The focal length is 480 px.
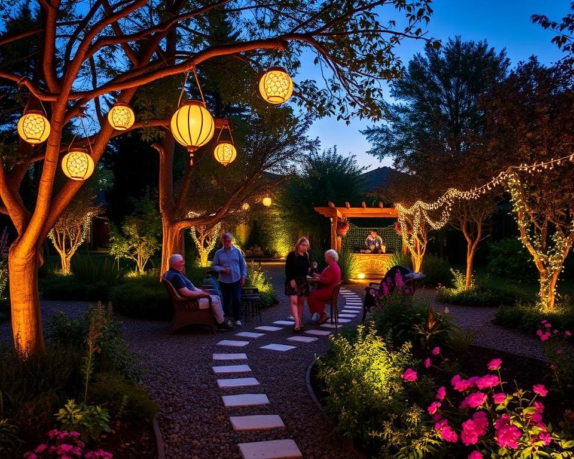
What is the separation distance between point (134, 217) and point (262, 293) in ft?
19.4

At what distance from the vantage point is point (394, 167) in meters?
16.2

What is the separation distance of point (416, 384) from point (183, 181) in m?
7.54

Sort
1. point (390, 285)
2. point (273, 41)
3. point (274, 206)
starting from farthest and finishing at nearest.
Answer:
point (274, 206) → point (390, 285) → point (273, 41)

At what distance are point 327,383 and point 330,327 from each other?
393cm

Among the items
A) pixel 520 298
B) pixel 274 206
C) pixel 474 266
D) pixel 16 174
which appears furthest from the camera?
pixel 274 206

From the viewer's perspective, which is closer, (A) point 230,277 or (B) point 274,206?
(A) point 230,277

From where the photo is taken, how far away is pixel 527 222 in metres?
8.32

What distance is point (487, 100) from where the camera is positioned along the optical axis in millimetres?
8211

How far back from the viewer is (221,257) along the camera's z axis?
25.0 feet

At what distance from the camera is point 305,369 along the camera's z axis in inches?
200

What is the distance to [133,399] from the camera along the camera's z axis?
127 inches

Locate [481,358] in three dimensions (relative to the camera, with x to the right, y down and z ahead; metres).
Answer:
(1.97, 1.32, 4.86)

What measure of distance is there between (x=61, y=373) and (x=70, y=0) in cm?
588

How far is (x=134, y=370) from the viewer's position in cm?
401

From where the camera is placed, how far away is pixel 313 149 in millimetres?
11523

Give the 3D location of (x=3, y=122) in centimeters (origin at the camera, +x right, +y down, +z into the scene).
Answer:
(-1207, -457, 2036)

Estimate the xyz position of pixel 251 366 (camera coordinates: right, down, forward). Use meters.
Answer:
(-0.39, 1.49, 5.21)

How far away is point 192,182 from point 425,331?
498 inches

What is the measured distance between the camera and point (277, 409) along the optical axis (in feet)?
12.7

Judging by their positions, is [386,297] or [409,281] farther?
[409,281]

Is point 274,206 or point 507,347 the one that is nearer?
point 507,347

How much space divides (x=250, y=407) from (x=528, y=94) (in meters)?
6.79
